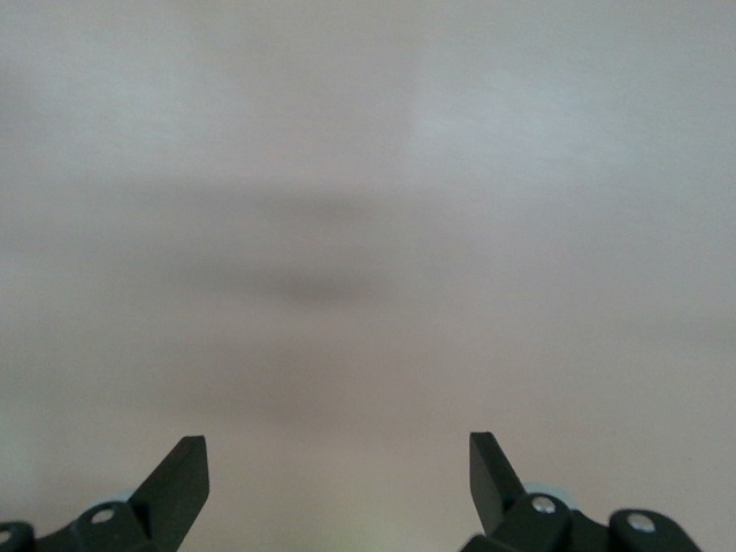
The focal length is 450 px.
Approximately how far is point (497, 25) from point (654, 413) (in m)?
0.49

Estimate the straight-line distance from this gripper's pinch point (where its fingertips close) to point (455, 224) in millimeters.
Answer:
392

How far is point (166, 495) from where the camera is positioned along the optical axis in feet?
0.39

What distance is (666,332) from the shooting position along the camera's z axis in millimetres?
523

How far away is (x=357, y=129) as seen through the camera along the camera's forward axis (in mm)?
506

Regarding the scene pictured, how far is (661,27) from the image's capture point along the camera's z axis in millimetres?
447

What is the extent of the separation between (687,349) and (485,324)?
0.24 m

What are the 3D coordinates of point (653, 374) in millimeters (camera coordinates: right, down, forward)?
(345, 118, 537)

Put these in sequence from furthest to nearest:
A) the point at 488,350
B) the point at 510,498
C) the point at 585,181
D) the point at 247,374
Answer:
the point at 247,374
the point at 488,350
the point at 585,181
the point at 510,498

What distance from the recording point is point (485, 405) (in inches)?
22.52

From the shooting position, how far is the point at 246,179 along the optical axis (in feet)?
1.75

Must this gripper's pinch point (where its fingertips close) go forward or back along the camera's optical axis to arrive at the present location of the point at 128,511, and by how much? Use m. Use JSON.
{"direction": "back", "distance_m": 0.058}

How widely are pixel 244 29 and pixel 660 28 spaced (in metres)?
0.44

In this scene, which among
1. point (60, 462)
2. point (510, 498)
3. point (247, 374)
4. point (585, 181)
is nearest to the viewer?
point (510, 498)

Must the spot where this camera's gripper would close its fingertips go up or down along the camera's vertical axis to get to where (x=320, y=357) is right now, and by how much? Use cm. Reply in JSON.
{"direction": "down", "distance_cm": 4.4}

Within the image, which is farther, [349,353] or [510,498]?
[349,353]

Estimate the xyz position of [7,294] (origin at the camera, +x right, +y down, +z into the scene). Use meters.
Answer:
(-0.499, 0.024, 0.605)

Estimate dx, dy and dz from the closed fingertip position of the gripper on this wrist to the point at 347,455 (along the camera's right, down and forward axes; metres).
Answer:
(-0.021, 0.187, 0.450)

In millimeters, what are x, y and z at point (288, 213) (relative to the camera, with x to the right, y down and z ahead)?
(-100, -78, 539)

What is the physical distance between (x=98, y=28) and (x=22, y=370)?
0.48 m

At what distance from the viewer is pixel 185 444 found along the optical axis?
140 mm

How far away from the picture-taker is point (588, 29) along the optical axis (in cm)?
45.5

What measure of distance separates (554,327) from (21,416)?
768 mm

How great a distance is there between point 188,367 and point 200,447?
507 mm

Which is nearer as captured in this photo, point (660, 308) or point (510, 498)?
point (510, 498)

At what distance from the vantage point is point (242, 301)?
0.57 m
